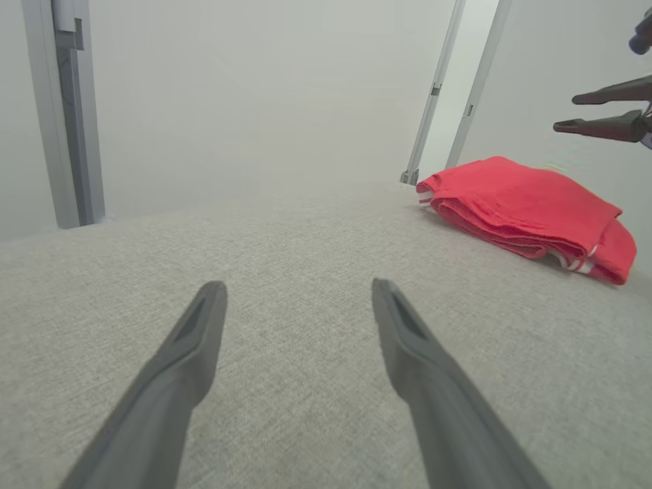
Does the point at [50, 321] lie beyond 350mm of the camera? no
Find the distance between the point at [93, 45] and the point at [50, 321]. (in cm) They're about 42.9cm apart.
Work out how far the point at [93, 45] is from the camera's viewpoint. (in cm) 44.8cm.
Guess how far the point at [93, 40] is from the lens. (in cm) 44.5cm from the camera.
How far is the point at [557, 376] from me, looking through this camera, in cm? The camera is 22.5cm from the point at [557, 376].
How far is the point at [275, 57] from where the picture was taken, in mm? Depth: 655mm.
